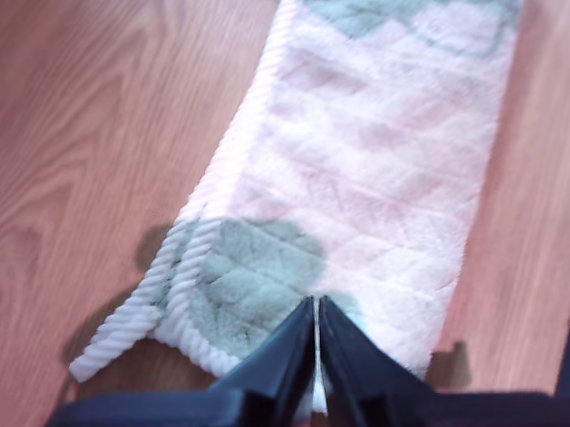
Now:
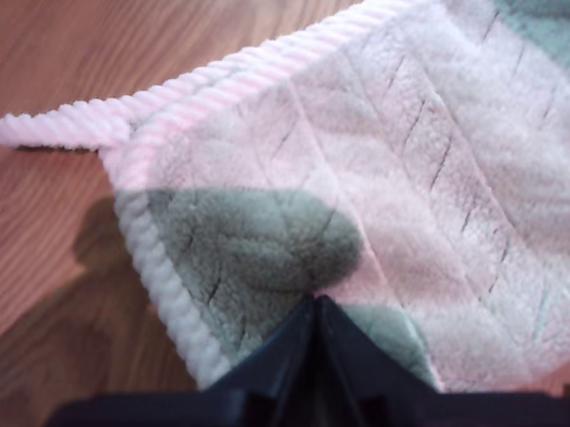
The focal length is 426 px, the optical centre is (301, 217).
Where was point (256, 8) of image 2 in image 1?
[145, 39]
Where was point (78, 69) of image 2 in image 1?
[30, 76]
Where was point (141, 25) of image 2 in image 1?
[71, 48]
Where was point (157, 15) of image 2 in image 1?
[82, 42]
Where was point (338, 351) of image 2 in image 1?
on the gripper
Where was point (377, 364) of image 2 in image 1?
on the gripper
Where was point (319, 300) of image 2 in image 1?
on the gripper
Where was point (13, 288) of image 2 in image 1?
out of view
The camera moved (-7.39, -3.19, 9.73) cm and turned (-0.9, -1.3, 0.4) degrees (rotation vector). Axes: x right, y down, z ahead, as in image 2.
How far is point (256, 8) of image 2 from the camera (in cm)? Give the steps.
In image 1: (145, 39)
Lens distortion: small
With the camera's turn undone = (145, 39) rotated by (0.9, 1.3, -0.4) degrees = (154, 34)
Parallax in x = 154 - 256 = -102 px
Pixels from centre = 154 - 301 = -147 px
Depth = (focal length · move right - pixels from centre · move ahead) / parallax = (426 · (-7.39) - (-147) · 9.73) / (-102) = (-3148.14 - (-1430.31)) / (-102) = -1717.83 / (-102) = 16.8 cm
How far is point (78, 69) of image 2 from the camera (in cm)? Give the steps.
In image 1: (30, 76)
Lens distortion: small
With the camera's turn undone = (30, 76) rotated by (0.9, 1.3, -0.4) degrees = (41, 72)
Parallax in x = 41 - 78 = -37 px
Pixels from centre = 41 - 301 = -260 px
Depth = (focal length · move right - pixels from centre · move ahead) / parallax = (426 · (-7.39) - (-260) · 9.73) / (-37) = (-3148.14 - (-2529.8)) / (-37) = -618.34 / (-37) = 16.7 cm
